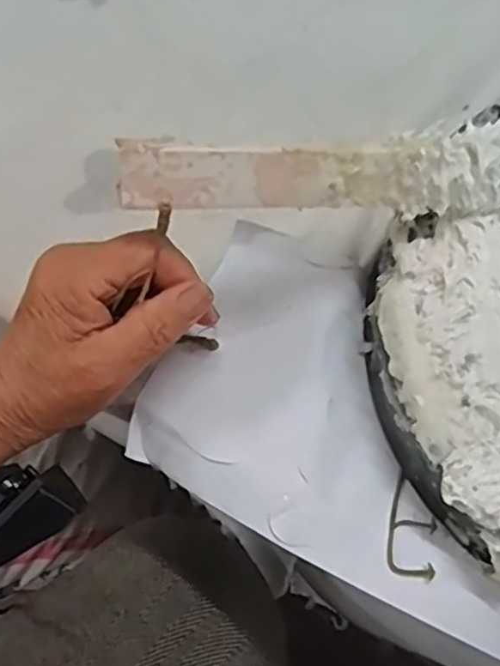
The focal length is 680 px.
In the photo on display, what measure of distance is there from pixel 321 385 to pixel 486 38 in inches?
9.55

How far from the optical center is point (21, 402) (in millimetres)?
304

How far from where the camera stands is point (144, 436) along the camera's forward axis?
0.341 metres

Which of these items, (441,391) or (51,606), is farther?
(51,606)

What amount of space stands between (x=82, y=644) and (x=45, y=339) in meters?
0.223

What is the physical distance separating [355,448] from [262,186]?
127mm

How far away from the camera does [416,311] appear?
306 mm

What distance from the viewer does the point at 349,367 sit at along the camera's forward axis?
0.336m

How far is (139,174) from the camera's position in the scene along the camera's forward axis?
27.2 centimetres

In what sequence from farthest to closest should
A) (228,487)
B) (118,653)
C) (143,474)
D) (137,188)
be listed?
1. (143,474)
2. (118,653)
3. (228,487)
4. (137,188)

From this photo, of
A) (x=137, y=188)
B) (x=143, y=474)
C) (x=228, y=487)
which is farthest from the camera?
(x=143, y=474)

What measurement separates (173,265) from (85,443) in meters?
0.454

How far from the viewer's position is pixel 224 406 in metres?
0.333

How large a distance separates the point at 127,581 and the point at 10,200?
0.247 m

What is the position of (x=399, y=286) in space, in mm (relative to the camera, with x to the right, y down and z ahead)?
(68, -20, 311)

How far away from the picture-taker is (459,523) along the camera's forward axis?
0.289 metres

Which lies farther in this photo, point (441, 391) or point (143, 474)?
point (143, 474)

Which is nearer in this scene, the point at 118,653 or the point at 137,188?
the point at 137,188

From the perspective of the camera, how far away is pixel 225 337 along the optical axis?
0.352 m

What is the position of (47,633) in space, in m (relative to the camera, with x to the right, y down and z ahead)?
(-0.129, 0.192, 0.413)

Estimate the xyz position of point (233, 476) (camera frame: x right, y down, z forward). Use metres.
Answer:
(-0.008, 0.069, 0.316)

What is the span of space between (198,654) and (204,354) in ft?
0.682

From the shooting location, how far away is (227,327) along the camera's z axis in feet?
1.162
